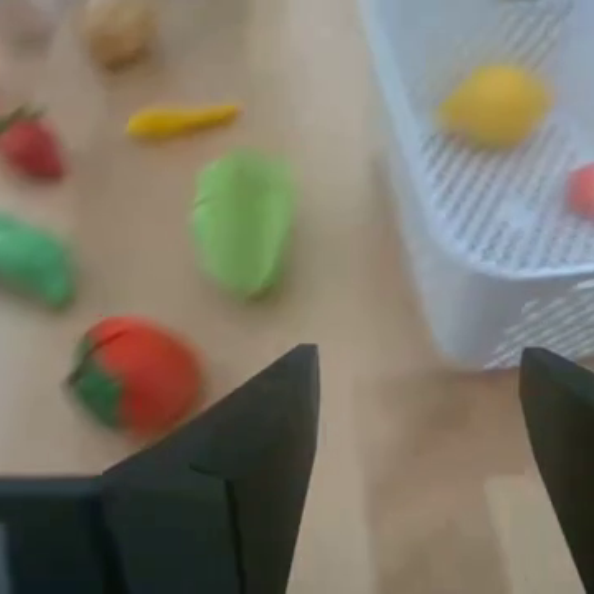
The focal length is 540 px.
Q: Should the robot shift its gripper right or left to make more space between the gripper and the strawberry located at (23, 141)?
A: right
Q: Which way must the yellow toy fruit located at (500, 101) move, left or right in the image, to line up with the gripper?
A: left
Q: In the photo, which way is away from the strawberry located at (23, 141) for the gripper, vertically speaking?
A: down
